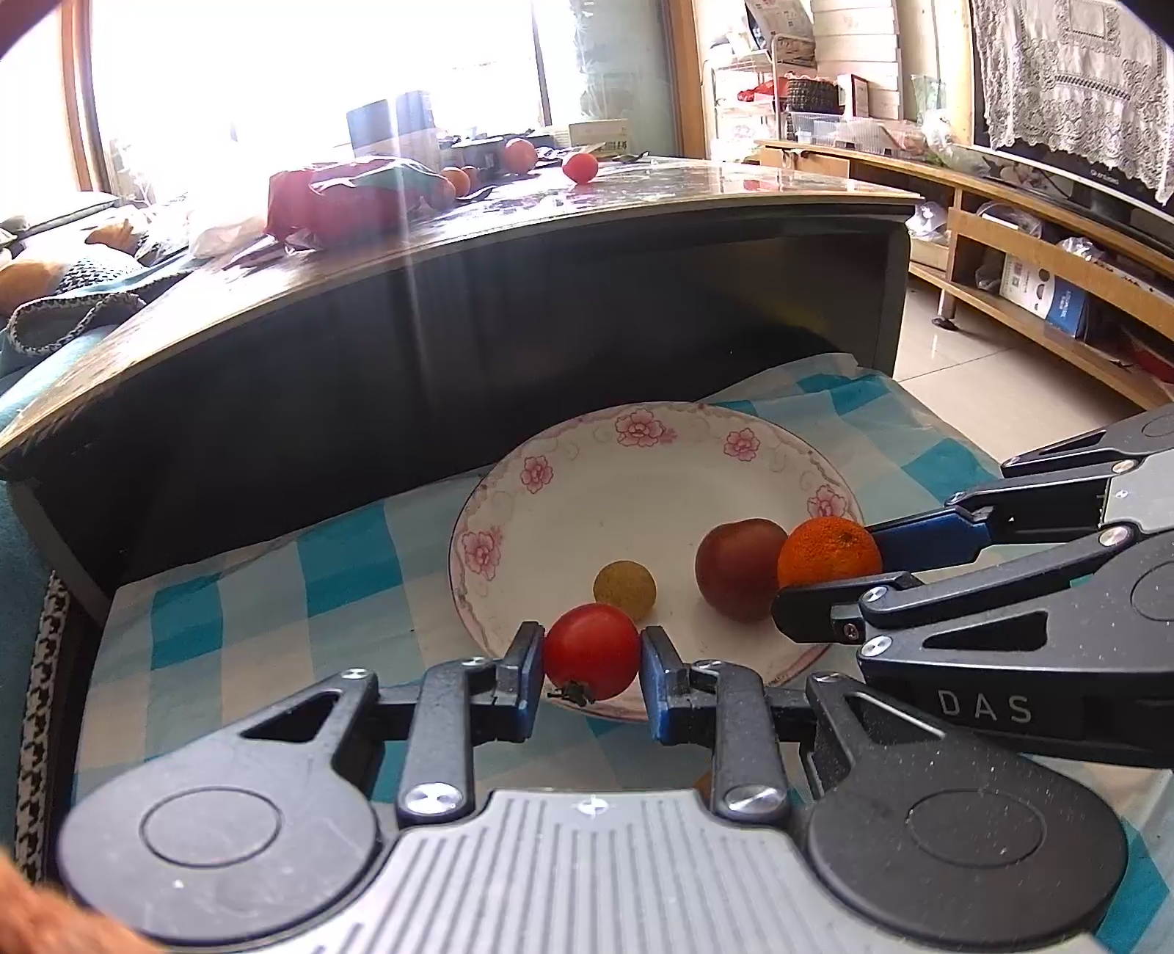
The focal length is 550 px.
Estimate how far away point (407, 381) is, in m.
0.26
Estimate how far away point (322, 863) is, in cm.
4.6
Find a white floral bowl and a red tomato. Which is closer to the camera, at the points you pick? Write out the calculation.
White floral bowl: pixel (637, 481), depth ≈ 27.8 cm
Red tomato: pixel (593, 643), depth ≈ 13.3 cm
Comparison: 13.3 < 27.8
Answer: red tomato
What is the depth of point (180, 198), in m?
1.07
